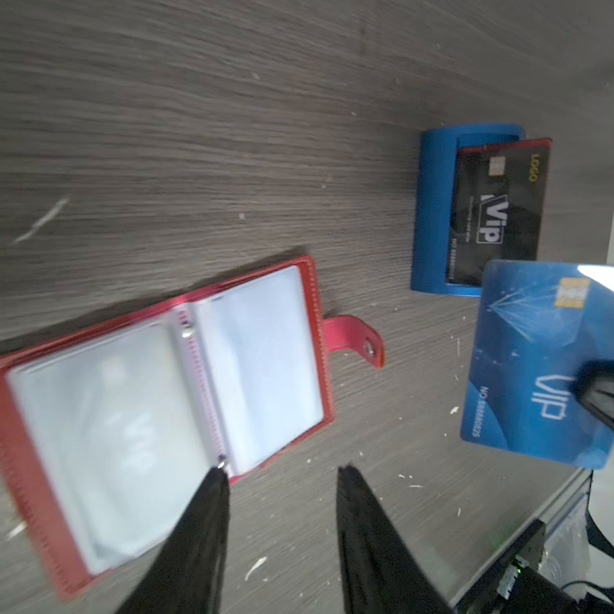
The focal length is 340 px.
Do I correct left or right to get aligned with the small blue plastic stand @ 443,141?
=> Right.
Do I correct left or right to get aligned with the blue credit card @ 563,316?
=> Right.
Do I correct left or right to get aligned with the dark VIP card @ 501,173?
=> Right.
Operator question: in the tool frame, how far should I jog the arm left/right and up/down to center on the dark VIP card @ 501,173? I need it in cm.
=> Right: 14.3 cm, up: 5.7 cm.
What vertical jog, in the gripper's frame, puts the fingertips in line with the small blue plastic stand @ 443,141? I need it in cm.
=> Up: 7.3 cm.
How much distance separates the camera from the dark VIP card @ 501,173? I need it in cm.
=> Approximately 21.3 cm.
